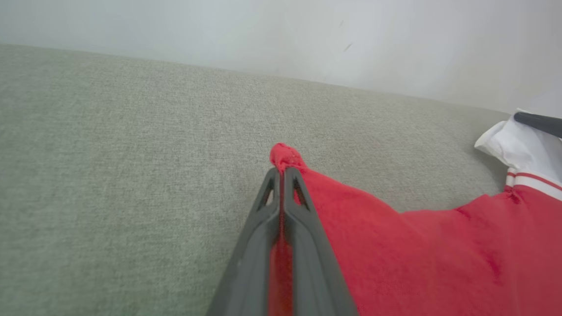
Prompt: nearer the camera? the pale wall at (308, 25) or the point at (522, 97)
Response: The pale wall at (308, 25)

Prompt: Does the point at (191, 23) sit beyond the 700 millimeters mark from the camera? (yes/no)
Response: No

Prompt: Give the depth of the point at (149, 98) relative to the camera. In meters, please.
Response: About 0.172 meters

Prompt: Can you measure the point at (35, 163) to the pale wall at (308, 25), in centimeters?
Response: About 38.1 centimeters

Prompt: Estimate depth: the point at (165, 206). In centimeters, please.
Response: About 11.7 centimeters

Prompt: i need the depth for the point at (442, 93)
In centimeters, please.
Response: About 56.6 centimeters

